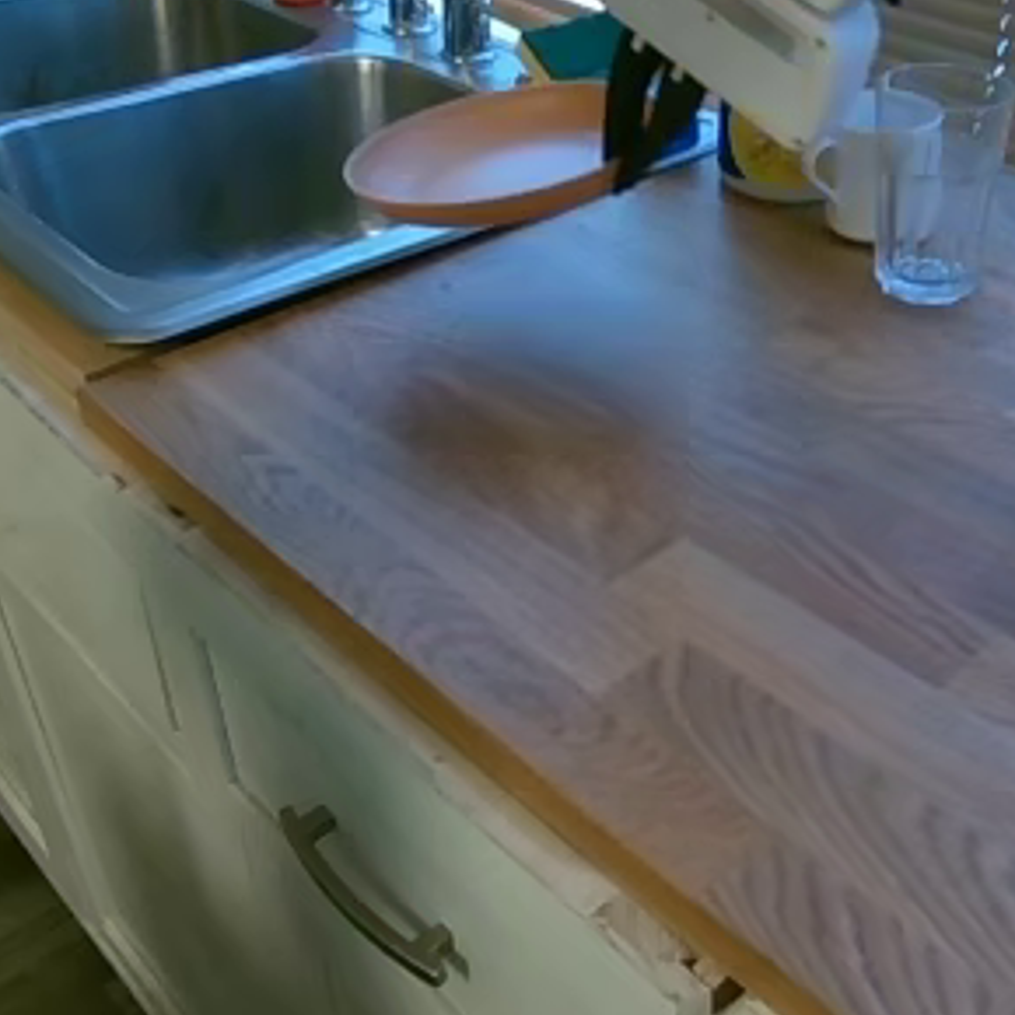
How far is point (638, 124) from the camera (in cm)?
74.1
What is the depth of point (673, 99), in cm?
72.0
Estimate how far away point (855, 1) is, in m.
0.628
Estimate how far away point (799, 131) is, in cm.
67.3
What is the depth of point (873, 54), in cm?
66.8
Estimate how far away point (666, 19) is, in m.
0.693
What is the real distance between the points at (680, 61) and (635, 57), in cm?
3.4
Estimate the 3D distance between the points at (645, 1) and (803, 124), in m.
0.106
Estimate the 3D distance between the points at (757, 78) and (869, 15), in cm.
6.1
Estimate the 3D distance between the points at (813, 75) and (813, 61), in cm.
0.7
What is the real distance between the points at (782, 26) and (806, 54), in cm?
2.0
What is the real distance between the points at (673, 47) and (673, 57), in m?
0.012
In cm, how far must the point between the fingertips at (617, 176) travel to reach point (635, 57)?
7.9
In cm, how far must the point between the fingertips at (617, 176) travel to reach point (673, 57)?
9.3
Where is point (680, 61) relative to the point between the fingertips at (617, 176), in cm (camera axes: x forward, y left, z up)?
-7.9, -3.6, 4.6
